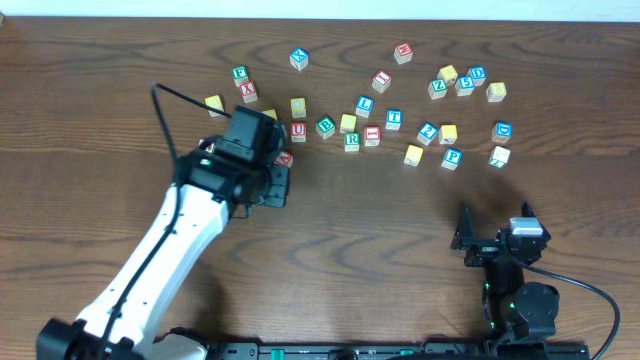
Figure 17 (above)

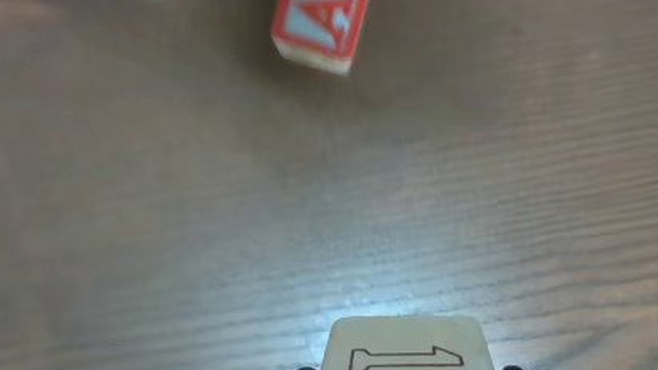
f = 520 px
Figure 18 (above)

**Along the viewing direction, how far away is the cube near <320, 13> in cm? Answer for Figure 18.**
around 19.1 cm

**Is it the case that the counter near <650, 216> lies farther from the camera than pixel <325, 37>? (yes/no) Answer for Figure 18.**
yes

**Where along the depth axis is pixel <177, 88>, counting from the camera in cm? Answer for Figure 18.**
around 22.3 cm

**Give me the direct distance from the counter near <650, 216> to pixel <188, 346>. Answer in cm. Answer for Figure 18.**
around 22.0 cm

